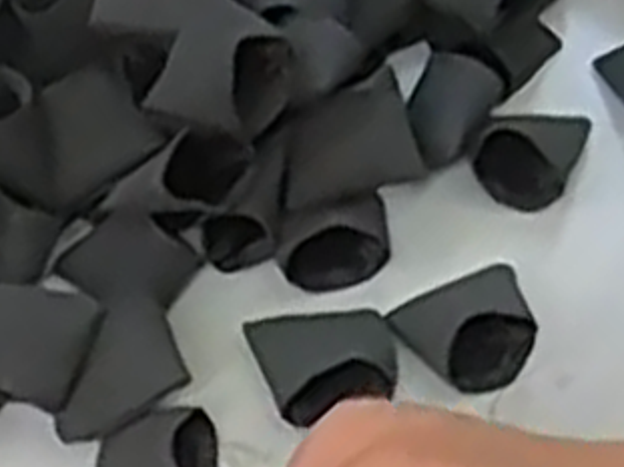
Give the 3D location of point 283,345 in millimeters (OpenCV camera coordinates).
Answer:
(-9, 35, 469)

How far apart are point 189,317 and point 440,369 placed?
85 millimetres

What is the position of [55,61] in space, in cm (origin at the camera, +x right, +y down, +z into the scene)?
(-8.5, -5.7, 50.6)

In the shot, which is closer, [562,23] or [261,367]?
[261,367]

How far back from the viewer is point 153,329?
457 millimetres

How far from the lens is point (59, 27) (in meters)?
0.500

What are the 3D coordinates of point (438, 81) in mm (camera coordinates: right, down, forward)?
(42, -51, 499)

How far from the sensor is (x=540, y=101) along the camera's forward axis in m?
0.530

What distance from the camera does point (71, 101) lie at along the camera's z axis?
0.490 metres

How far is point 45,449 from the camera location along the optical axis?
46.0cm

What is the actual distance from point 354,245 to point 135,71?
0.292 feet

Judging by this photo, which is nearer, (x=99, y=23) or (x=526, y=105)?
(x=99, y=23)

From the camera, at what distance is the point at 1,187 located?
0.482 meters

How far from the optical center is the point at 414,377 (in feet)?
1.506

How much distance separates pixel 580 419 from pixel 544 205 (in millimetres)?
77

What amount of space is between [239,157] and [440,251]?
7.8 centimetres

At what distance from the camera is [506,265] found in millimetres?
484

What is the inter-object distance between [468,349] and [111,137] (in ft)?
0.436

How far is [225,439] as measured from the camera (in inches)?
18.18
